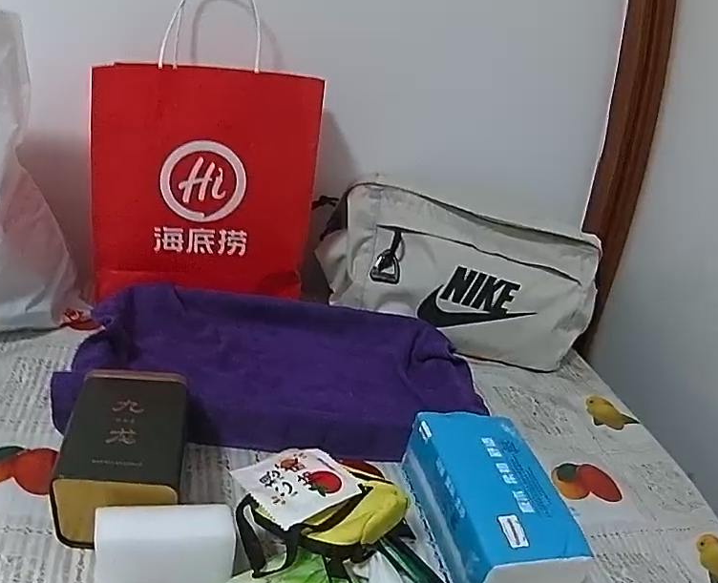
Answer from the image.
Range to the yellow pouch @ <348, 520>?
318 millimetres
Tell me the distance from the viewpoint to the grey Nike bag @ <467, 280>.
664 millimetres
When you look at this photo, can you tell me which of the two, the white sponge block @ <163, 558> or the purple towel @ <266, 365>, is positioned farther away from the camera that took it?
the purple towel
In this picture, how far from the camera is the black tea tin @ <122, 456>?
317 millimetres
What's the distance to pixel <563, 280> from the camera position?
698 millimetres
